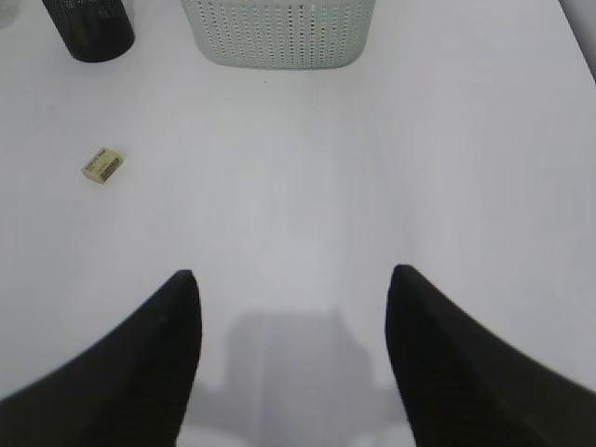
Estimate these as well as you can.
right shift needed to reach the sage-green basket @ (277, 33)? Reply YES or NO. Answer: NO
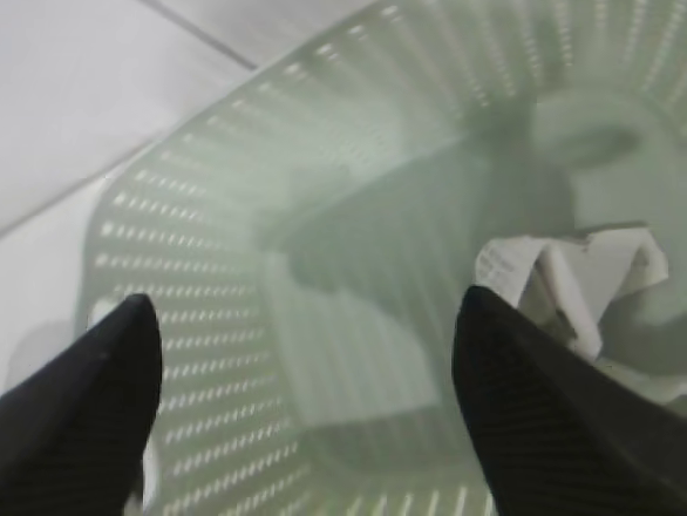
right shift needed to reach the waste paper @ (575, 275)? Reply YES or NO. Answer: YES
